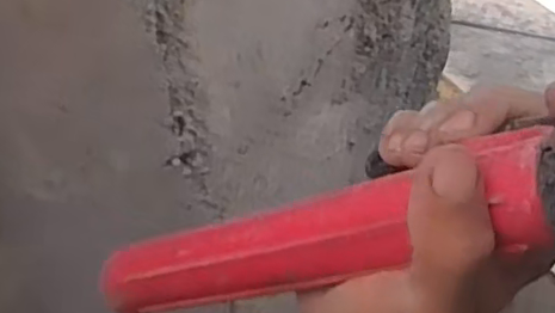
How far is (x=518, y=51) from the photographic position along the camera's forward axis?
5.352 ft

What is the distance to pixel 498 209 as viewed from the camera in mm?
208

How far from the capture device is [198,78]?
65.3 cm

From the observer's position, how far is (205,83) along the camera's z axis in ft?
2.171

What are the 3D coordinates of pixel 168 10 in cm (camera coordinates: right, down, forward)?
(-8.2, -11.3, 58.7)

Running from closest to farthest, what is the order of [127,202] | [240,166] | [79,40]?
[79,40] → [127,202] → [240,166]

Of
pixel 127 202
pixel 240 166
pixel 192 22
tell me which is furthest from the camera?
pixel 240 166

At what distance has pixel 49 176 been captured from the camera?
0.629m

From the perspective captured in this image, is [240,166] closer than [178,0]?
No

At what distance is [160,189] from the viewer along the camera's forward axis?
2.254ft

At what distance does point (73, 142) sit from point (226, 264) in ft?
1.187

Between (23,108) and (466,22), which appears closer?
(23,108)

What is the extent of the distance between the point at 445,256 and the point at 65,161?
0.474 metres

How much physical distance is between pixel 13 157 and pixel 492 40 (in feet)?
4.302

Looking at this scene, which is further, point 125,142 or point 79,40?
point 125,142

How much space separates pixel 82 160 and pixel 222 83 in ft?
0.457

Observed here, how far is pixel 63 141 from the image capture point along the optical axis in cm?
61.0

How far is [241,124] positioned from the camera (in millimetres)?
736

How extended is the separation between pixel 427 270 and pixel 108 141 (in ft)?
1.502

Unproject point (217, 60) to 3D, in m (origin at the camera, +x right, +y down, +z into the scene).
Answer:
(-0.051, -0.085, 0.665)

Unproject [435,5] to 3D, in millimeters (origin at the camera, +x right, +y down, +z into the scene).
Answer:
(221, -212, 1014)

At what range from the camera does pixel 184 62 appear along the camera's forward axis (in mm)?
631

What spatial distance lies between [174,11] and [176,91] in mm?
75
